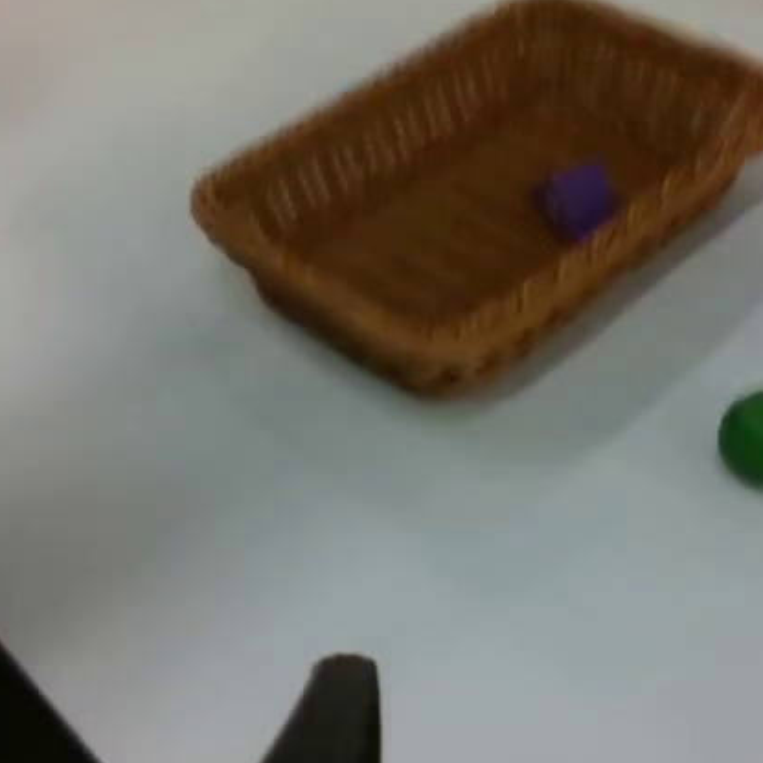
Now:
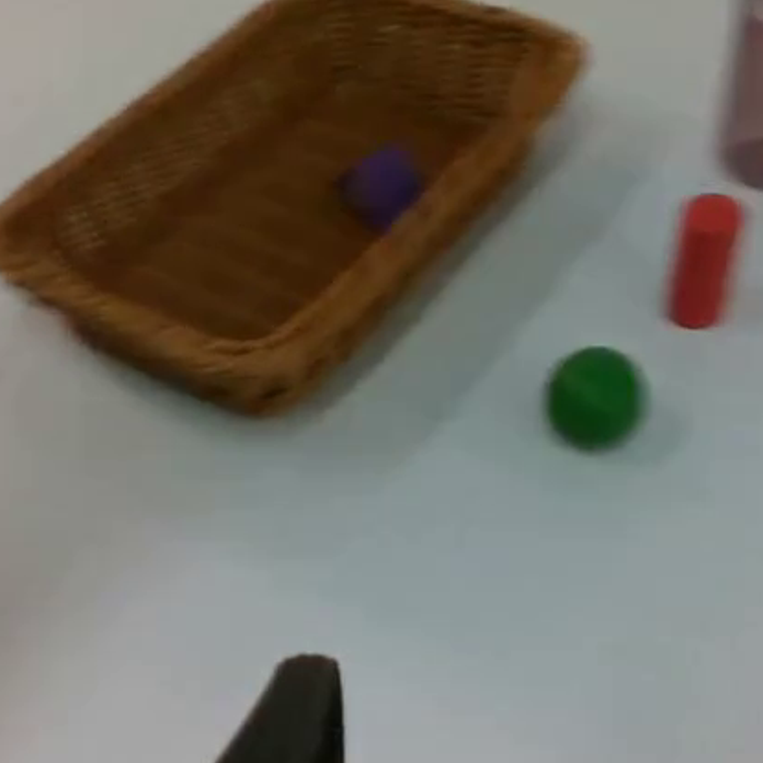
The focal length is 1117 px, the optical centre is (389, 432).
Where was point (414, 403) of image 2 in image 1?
[583, 415]
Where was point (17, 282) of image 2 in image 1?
[219, 241]
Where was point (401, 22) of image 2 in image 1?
[621, 44]
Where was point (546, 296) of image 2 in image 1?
[732, 331]
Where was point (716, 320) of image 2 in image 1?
out of view
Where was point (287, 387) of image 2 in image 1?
[462, 376]
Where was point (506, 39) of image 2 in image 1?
[726, 72]
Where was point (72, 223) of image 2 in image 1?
[276, 195]
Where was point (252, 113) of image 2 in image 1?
[459, 114]
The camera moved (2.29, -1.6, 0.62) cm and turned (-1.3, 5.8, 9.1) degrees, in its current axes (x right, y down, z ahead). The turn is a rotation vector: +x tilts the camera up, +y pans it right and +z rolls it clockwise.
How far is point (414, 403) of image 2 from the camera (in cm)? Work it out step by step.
In image 1: (583, 415)
Lens distortion: small
Corrected for the turn = (583, 415) rotated by (1.3, -5.8, -9.1) degrees = (462, 369)
Disparity in x = 462 - 414 = 48 px
Pixels from centre = 462 - 389 = 73 px
Depth = (focal length * move right - pixels from centre * move ahead) / disparity = (1117 * 2.29 - 73 * 0.62) / 48 = (2557.93 - 45.26) / 48 = 2512.67 / 48 = 52.3 cm
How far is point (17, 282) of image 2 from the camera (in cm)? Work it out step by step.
In image 1: (219, 241)
Lens distortion: small
Corrected for the turn = (219, 241) rotated by (1.3, -5.8, -9.1) degrees = (69, 250)
Disparity in x = 69 - 17 = 52 px
Pixels from centre = 69 - 389 = -320 px
Depth = (focal length * move right - pixels from centre * move ahead) / disparity = (1117 * 2.29 - (-320) * 0.62) / 52 = (2557.93 - (-198.4)) / 52 = 2756.33 / 52 = 53.0 cm
